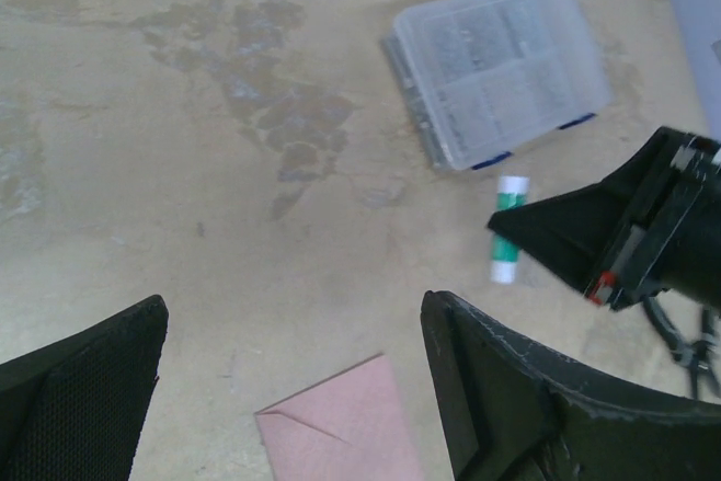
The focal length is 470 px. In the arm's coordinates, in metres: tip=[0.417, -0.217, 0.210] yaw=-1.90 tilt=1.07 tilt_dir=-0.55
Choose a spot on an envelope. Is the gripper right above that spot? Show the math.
Envelope: at (334, 431)
Spot straight below the gripper: (207, 303)
Offset right in the image ≈ 0.099 m
Offset up in the image ≈ -0.093 m
Image right, in the arm's axes = (cos(yaw), sin(yaw)) = (cos(-1.90), sin(-1.90)) = (-0.323, -0.946)
Image up, in the arm's axes = (-sin(yaw), cos(yaw)) = (0.946, -0.323)
Move = offset right · image right + offset up · image up = 0.099 · (-0.323, -0.946) + (-0.093) · (0.946, -0.323) = (-0.120, -0.064) m
New position = tip + move = (0.417, -0.217) + (-0.120, -0.064) = (0.297, -0.281) m
Length of the move = √((-0.120)² + (-0.064)²) = 0.136 m
Lined up (within 0.02 m)? 0.136 ≥ 0.02, so no
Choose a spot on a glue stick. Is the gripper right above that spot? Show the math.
Glue stick: at (515, 184)
Spot straight below the gripper: (207, 303)
Offset right in the image ≈ 0.194 m
Offset up in the image ≈ 0.083 m
Image right, in the arm's axes = (cos(yaw), sin(yaw)) = (cos(-1.90), sin(-1.90)) = (-0.323, -0.946)
Image up, in the arm's axes = (-sin(yaw), cos(yaw)) = (0.946, -0.323)
Move = offset right · image right + offset up · image up = 0.194 · (-0.323, -0.946) + 0.083 · (0.946, -0.323) = (0.016, -0.210) m
New position = tip + move = (0.417, -0.217) + (0.016, -0.210) = (0.433, -0.427) m
Length of the move = √(0.016² + (-0.210)²) = 0.211 m
Lined up (within 0.02 m)? 0.211 ≥ 0.02, so no
